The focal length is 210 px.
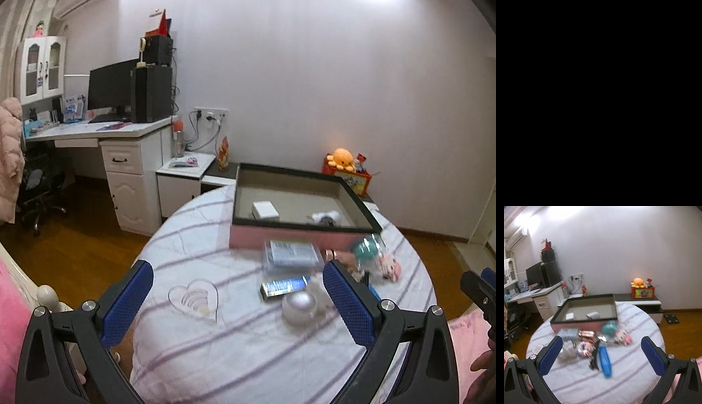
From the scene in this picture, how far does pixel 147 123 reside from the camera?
1.075m

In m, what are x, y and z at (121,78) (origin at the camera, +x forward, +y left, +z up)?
(1.070, 0.901, 0.903)

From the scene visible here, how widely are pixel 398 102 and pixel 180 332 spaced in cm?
179.2

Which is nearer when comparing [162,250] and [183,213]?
[162,250]

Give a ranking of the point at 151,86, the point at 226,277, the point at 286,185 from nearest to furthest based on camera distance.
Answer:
the point at 226,277 → the point at 286,185 → the point at 151,86

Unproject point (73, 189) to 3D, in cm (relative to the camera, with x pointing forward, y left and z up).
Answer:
(161.3, 186.9, 13.5)

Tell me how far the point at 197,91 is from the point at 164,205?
0.840 meters

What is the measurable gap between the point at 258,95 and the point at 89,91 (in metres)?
1.374

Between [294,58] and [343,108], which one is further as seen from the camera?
[343,108]

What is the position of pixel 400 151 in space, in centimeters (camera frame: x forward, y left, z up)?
(130.5, -125.0, 40.7)

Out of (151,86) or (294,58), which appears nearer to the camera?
(151,86)

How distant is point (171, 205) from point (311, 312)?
1.259m

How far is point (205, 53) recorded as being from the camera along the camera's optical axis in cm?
112.2

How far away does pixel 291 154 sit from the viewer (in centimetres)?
144.3

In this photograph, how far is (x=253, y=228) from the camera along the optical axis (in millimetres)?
313

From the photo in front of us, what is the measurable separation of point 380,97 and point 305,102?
60.2 cm

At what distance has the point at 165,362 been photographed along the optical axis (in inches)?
6.38

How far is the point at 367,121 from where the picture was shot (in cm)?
124.2

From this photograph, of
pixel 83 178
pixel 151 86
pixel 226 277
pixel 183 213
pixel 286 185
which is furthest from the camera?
pixel 83 178

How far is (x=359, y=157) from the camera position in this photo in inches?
53.51

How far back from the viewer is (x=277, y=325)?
0.218 meters

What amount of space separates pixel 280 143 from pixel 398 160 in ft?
3.355

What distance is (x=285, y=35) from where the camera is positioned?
1.021m
